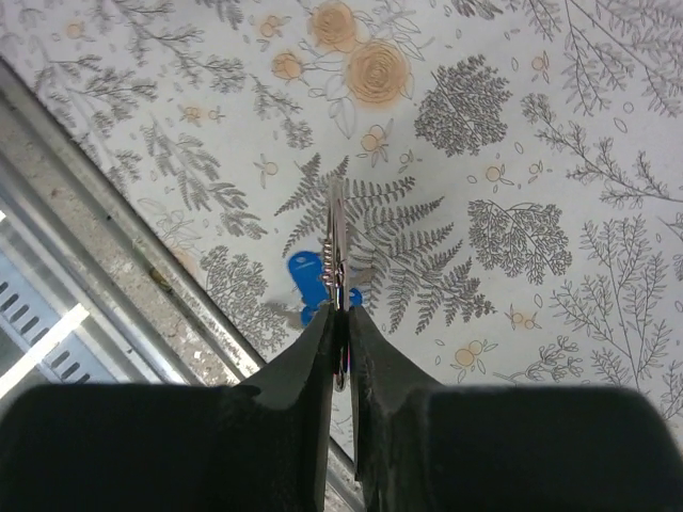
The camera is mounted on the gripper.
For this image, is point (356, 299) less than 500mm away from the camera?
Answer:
Yep.
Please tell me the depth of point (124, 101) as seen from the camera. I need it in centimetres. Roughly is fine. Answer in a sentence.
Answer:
From the viewpoint of this photo, point (124, 101) is 28cm away.
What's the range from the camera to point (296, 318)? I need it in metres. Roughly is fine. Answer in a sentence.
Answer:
Point (296, 318) sits 0.28m from the camera.
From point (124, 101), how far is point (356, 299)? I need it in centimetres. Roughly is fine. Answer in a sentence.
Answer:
Going straight from point (124, 101) to point (356, 299) covers 20cm.
